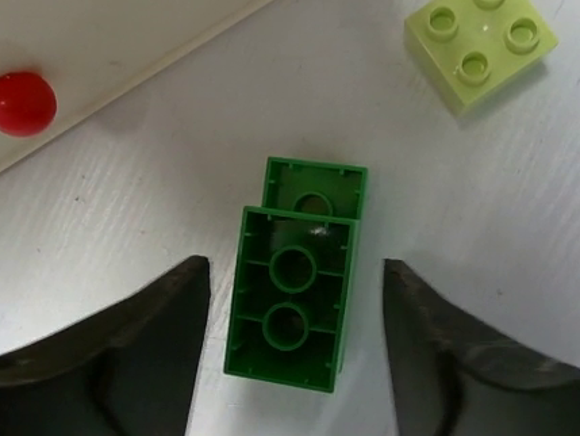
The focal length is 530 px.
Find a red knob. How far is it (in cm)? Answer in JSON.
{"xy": [19, 102], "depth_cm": 14.7}
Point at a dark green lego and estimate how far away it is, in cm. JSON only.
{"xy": [292, 294], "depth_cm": 15.0}
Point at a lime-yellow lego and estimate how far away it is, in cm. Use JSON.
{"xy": [481, 33], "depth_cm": 15.1}
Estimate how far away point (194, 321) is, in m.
0.133
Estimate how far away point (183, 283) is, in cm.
12.2
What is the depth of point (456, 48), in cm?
15.3
